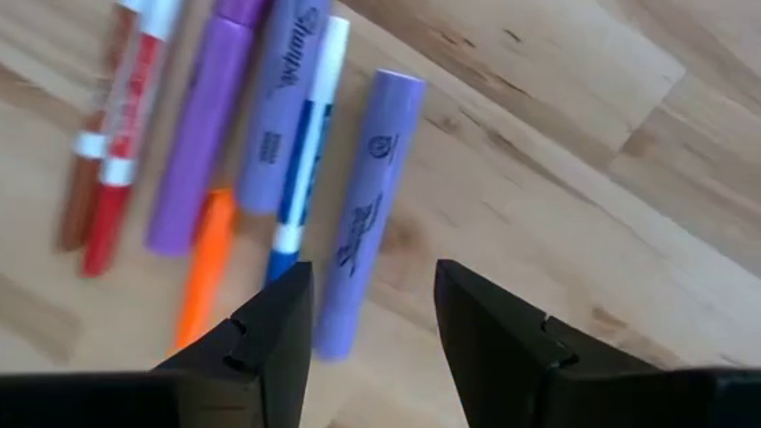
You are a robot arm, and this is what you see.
### Looking at the gripper camera image, is the lilac marker at (397, 96) wider than 4 centimeters?
no

### To bring the lilac marker at (397, 96) to the orange marker at (219, 209), is the motion to the right or to the left in the image?
left

### As the camera sees it, how much left or right, up or down, and forward or back does the blue-and-white marker at (316, 115) need to travel to get to the lilac marker at (397, 96)?
right: 2.8 centimeters; up: 0.5 centimeters; back: 0.8 centimeters

### To put the orange marker at (219, 209) at the lilac marker at (397, 96), which way in the frame must it move? Answer with up or down.
up

